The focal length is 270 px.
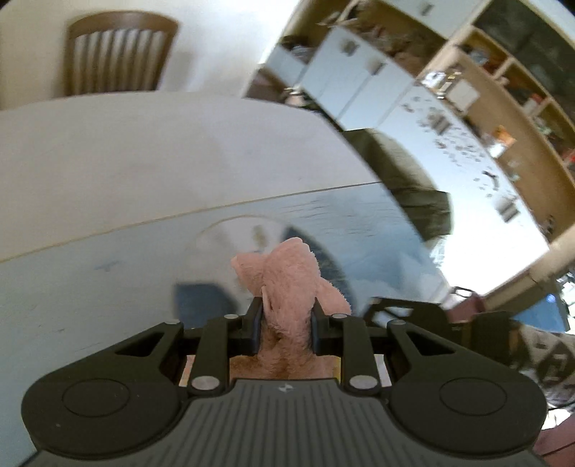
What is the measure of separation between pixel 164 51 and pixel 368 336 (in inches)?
45.84

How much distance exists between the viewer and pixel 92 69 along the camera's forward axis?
65.9 cm

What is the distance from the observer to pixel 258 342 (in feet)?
0.320

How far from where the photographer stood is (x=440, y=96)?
167.1cm

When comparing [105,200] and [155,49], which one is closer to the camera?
[105,200]

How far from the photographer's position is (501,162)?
149.0 cm

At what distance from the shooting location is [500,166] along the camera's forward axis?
4.870ft

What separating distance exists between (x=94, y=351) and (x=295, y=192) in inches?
14.76

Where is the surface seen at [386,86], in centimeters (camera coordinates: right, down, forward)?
(81.6, -123.8, 182.3)

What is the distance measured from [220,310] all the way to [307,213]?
0.224m

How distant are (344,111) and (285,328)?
2.413 metres

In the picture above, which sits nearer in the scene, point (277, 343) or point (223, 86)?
point (277, 343)

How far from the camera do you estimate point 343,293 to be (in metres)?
0.372

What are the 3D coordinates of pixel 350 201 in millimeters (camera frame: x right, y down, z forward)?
(129, -73, 518)

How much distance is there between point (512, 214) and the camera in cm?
139.9

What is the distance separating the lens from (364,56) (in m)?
1.853

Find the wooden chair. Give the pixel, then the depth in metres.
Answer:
(114, 54), 0.680 metres

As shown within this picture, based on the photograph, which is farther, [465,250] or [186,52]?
[465,250]
